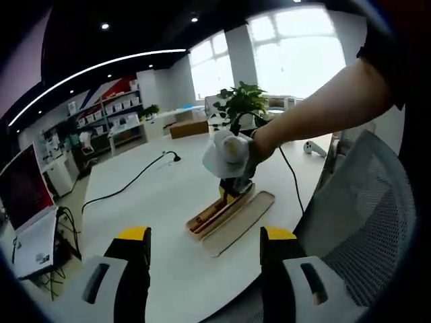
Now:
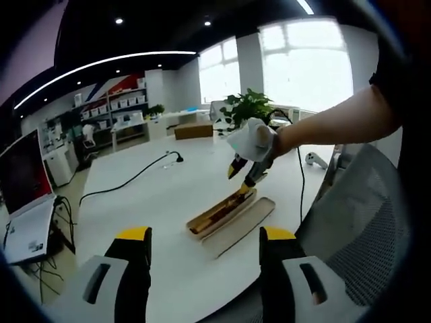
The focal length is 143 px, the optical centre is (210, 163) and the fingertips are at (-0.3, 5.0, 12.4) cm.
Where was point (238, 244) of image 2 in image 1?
[238, 241]
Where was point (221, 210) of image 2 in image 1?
[220, 208]
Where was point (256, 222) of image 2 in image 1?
[256, 217]
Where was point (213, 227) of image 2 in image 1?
[213, 225]
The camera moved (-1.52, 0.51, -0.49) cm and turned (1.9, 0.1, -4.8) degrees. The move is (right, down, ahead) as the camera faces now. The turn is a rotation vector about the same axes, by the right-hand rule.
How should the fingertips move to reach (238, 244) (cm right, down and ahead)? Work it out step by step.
In image 1: (238, 241)
Lens distortion: too large to triangulate
Depth by eye ≈ 28.5 cm
Right of the camera ≈ 6.4 cm
Down from the camera ≈ 18.5 cm
From the fingertips = (right, down, depth) - fingertips = (6.4, 18.5, 28.5) - (-0.3, 5.0, 12.4) = (6.7, 13.5, 16.1) cm
Would closing now pinch that exact spot? no
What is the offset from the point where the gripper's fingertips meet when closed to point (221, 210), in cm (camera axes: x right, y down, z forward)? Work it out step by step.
In image 1: (220, 208)
Lens distortion: small
With the camera's turn undone = (220, 208) rotated by (-1.9, -0.1, 4.8) degrees = (216, 214)
Shift in x = 216 - 221 = -5 px, too small to triangulate
Depth by eye ≈ 37.7 cm
Right of the camera ≈ 3.2 cm
Down from the camera ≈ 13.1 cm
From the fingertips = (right, down, depth) - fingertips = (3.2, 13.1, 37.7) - (-0.3, 5.0, 12.4) = (3.5, 8.1, 25.3) cm
Would closing now pinch that exact spot? no
